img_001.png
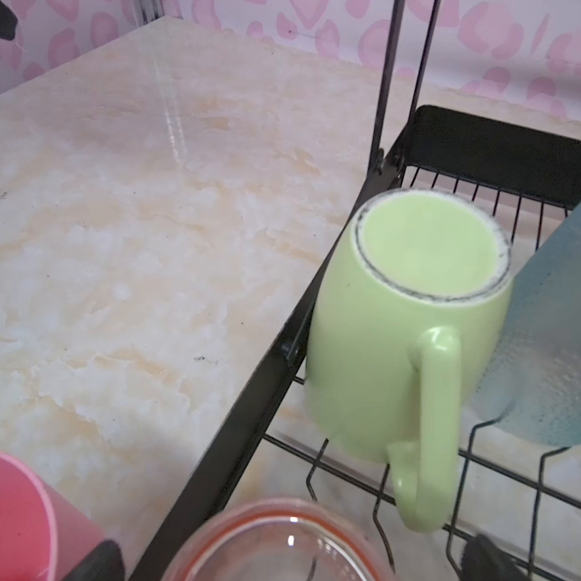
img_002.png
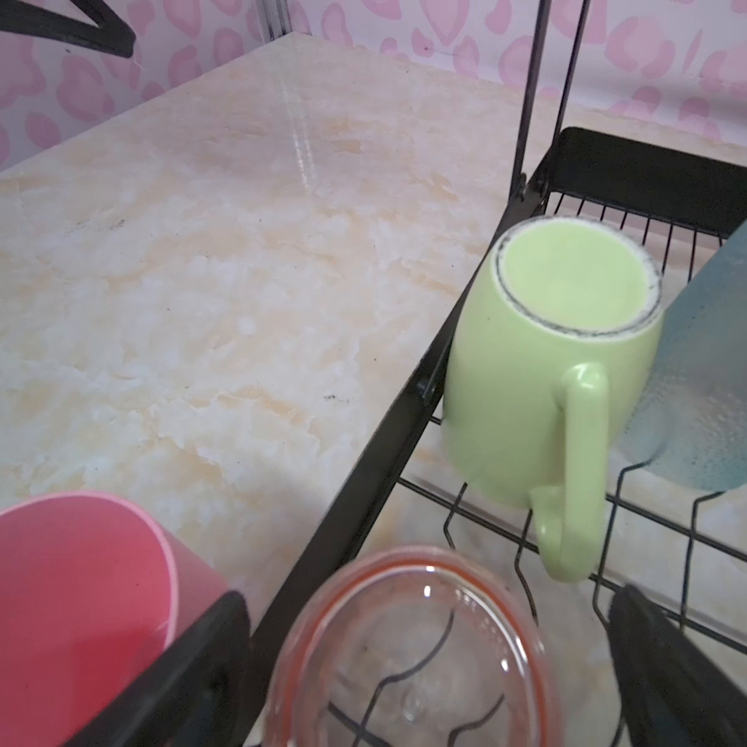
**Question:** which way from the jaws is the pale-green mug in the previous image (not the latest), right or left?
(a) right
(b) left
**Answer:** (a)

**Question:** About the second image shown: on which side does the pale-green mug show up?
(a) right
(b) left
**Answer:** (a)

